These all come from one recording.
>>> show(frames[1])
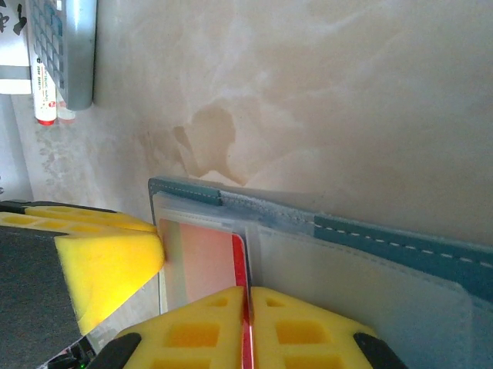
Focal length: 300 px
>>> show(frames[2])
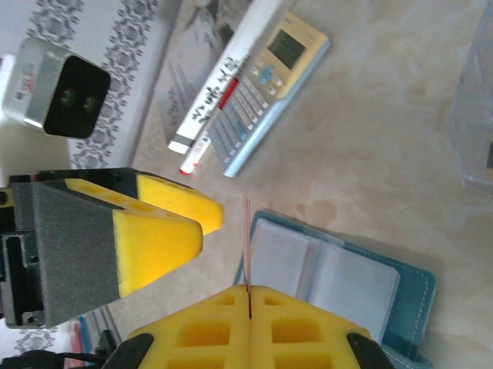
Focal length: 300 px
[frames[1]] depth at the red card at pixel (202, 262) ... 4.4 inches
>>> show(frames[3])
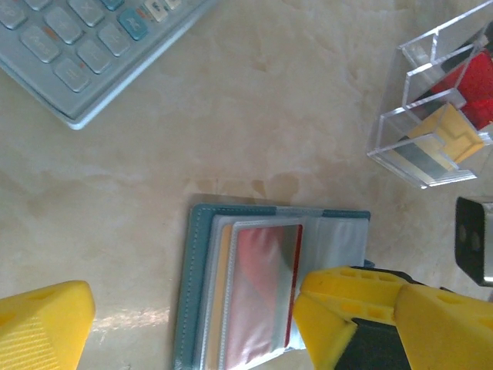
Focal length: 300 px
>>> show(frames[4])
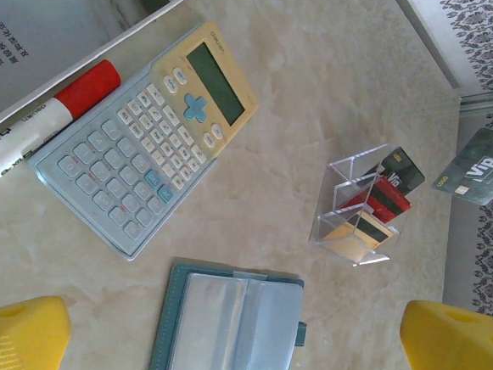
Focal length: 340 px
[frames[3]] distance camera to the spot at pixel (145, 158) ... 5.7 inches
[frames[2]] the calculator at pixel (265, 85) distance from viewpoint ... 11.7 inches
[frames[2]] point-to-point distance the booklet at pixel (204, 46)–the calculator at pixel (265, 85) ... 5.3 inches
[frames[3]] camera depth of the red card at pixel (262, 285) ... 7.2 inches
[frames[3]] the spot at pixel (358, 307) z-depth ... 6.0 inches
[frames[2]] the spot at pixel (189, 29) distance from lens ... 17.4 inches
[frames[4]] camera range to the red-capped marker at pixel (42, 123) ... 6.5 inches
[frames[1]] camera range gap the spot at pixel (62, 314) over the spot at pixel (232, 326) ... 1.3 inches
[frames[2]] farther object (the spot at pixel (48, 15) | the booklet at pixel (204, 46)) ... The spot at pixel (48, 15)
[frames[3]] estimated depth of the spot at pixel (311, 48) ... 7.7 inches
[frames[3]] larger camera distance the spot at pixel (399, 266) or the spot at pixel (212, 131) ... The spot at pixel (399, 266)
